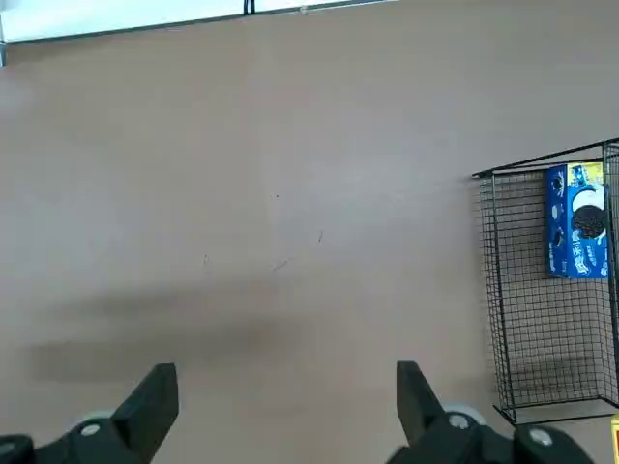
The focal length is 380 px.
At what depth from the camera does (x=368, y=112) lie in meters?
0.61

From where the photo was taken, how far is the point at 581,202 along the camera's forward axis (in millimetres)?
549

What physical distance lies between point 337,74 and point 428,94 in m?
0.15

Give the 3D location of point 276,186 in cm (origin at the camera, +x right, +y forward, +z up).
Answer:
(-5.7, 62.0, 7.9)

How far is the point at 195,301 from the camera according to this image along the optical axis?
0.63 metres

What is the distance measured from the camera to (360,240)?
24.46 inches

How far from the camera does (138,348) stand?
0.63 m

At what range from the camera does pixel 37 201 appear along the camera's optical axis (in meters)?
0.62

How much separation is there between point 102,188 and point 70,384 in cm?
33.7

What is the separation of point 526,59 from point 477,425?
68.8 cm

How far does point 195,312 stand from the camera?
62.7 cm

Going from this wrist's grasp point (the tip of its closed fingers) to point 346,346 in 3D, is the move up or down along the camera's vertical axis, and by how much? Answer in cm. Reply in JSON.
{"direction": "down", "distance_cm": 13.4}

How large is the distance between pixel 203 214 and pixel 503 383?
1.893 ft

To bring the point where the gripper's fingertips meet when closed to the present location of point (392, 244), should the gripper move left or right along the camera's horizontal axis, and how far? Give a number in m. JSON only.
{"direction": "right", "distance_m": 0.143}

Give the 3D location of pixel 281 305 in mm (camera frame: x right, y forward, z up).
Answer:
(-48, 625, -121)

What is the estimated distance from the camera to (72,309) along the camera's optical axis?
2.063 feet

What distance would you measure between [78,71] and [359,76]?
46.7 cm

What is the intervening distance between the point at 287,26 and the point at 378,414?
66.4 centimetres

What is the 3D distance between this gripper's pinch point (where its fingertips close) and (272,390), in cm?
52.1

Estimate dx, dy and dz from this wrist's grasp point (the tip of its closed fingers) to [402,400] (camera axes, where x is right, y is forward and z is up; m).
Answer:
(0.041, -0.026, -0.004)

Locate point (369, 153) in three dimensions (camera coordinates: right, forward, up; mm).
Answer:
(97, 617, 133)

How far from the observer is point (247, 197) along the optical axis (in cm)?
62.1
